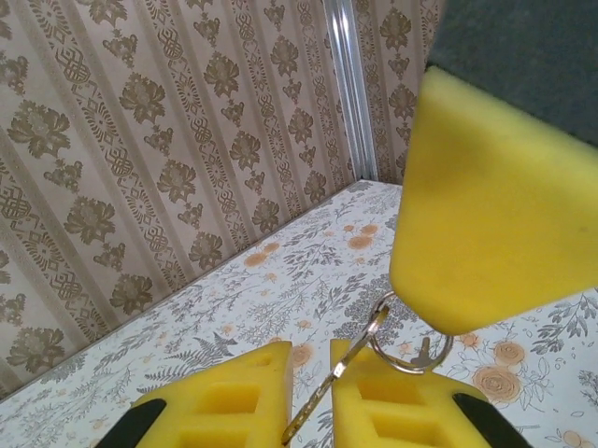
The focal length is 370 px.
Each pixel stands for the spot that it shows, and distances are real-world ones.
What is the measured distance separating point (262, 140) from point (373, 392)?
0.657 meters

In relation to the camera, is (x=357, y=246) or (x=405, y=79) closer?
(x=357, y=246)

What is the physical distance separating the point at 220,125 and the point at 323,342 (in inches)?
15.96

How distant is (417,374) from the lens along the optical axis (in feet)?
0.233

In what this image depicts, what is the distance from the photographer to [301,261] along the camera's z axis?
59.3 cm

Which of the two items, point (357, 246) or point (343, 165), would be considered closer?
point (357, 246)

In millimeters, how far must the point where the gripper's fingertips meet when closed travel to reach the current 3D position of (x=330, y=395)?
305

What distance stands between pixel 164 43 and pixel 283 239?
37.1 cm

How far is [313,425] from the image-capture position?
34.1 cm

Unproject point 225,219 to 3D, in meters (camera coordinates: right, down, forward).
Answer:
(-0.141, -0.009, 0.673)

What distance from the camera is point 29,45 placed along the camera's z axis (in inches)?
17.50

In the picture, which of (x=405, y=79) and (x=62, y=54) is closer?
(x=62, y=54)

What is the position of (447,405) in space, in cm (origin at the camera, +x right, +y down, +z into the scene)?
(2.4, 3.0, 6.1)

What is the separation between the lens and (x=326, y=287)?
518mm

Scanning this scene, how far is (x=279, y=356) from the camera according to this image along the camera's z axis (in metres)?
0.081

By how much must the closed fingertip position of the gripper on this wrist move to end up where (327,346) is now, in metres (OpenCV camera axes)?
(0.028, 0.108, 0.329)

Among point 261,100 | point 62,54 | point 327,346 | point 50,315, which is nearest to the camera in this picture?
point 327,346

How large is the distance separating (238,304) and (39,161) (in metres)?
0.328

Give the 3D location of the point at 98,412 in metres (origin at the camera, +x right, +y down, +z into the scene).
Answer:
(-0.233, 0.215, 0.413)

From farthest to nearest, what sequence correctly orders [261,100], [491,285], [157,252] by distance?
1. [261,100]
2. [157,252]
3. [491,285]

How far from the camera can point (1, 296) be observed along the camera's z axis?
47.5 cm

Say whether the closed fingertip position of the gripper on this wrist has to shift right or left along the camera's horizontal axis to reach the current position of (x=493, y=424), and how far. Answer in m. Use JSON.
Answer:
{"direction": "right", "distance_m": 0.028}

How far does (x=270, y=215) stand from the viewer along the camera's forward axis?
2.430 ft

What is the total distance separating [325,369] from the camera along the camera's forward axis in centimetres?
39.5

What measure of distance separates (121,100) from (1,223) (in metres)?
0.226

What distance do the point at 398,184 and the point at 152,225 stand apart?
542 millimetres

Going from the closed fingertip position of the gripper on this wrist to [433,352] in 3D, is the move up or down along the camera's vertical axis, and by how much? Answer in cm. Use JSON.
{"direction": "down", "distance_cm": 10.0}
